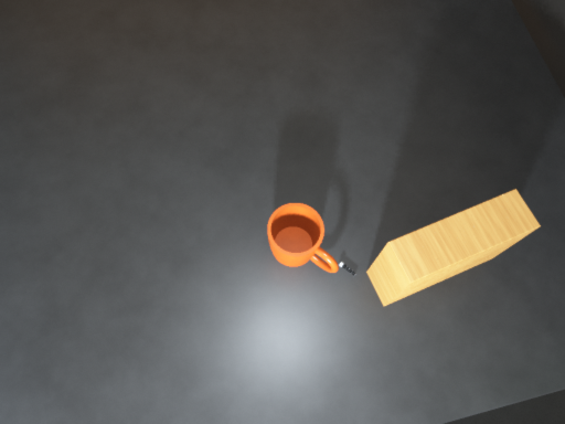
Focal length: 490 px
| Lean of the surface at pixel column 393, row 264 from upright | 1 deg |
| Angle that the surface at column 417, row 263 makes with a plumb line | 90 deg |
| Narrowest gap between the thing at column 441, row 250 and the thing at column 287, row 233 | 4.5cm |
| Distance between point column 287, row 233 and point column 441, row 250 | 22.0cm |
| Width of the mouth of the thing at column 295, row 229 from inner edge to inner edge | 6.3cm |
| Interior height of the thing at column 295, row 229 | 6.3cm |
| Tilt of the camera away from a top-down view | 22 deg |
